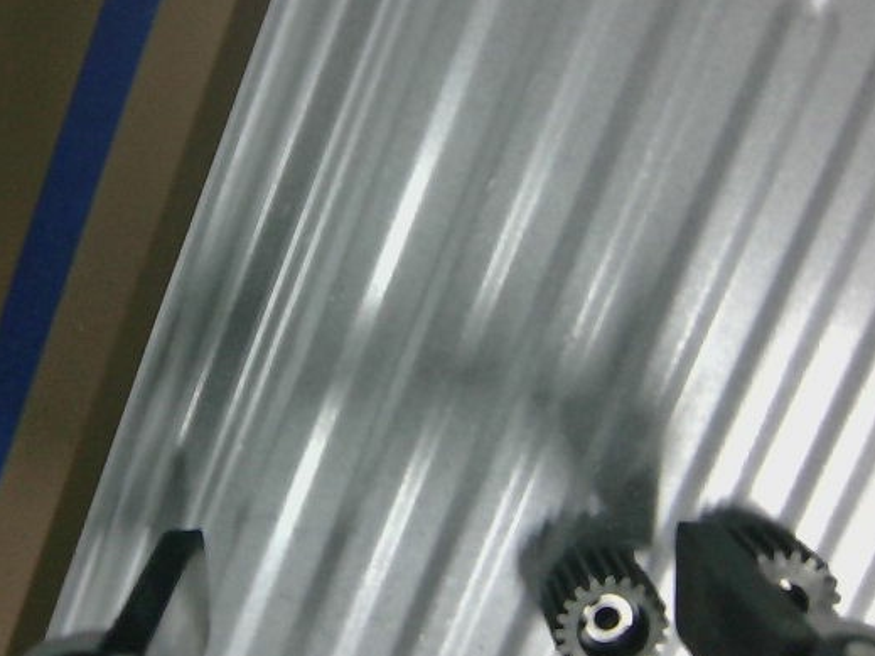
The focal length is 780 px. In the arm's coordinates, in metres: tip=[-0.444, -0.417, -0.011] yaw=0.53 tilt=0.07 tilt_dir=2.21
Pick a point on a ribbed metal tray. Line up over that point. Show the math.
Ribbed metal tray: pixel (548, 247)
Going straight down, the gripper lands at: (435, 545)
Error right in the picture ≈ 0.021 m
Error up in the picture ≈ 0.060 m
Picture right, in the arm's axes = (cos(yaw), sin(yaw)) = (cos(0.53), sin(0.53)) = (0.863, 0.506)
Picture up, in the arm's axes = (-sin(yaw), cos(yaw)) = (-0.506, 0.863)
Move = error right × picture right + error up × picture up = 0.021 × (0.863, 0.506) + 0.060 × (-0.506, 0.863) = (-0.012, 0.062) m
Goal = tip + move = (-0.444, -0.417) + (-0.012, 0.062) = (-0.456, -0.355) m
Distance to move = √((-0.012)² + 0.062²) = 0.063 m
Lined up before the move (within 0.02 m)? 0.063 ≥ 0.02, so no
